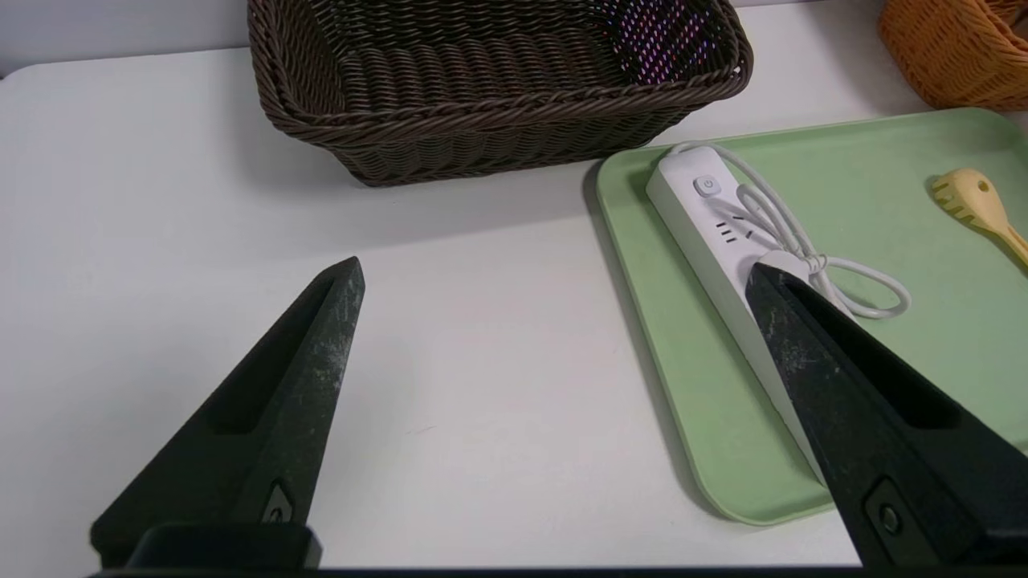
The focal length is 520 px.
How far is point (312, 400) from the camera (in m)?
0.09
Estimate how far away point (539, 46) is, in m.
0.44
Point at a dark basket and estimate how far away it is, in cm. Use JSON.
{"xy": [482, 120], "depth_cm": 28.4}
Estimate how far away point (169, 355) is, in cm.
31.2
